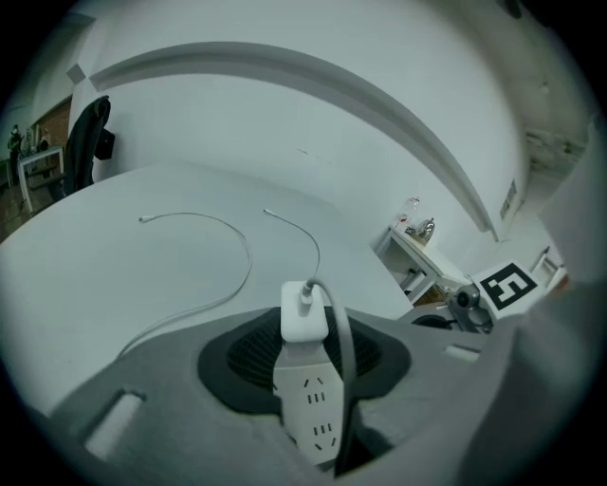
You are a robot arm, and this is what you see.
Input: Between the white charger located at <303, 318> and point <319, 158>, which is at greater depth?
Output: Point <319, 158>
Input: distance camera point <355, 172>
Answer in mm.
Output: Roughly 887 millimeters
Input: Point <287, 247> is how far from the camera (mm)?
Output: Roughly 323 millimeters
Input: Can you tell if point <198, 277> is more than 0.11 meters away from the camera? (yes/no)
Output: Yes
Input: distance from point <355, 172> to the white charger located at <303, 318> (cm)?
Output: Roughly 101.4 centimeters
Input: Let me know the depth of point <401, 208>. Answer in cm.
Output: Roughly 103.6 centimeters
